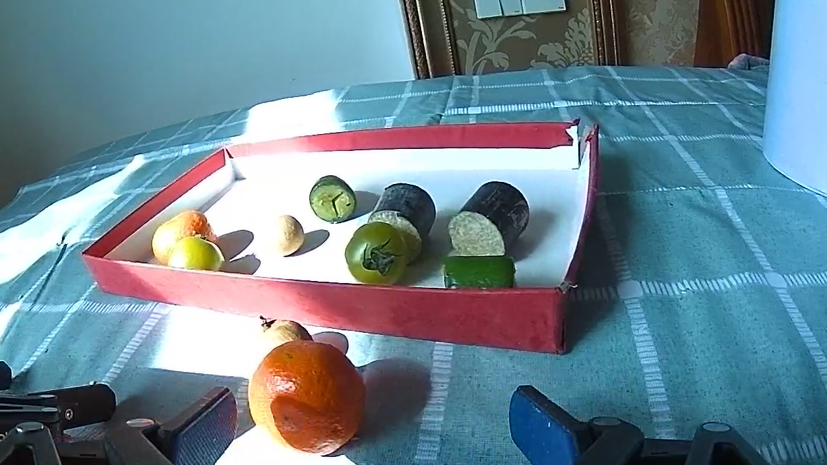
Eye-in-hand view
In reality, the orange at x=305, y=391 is 1.6 inches wide.
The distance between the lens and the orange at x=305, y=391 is 6.6 inches.
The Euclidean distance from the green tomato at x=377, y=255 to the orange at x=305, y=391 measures 3.8 inches.
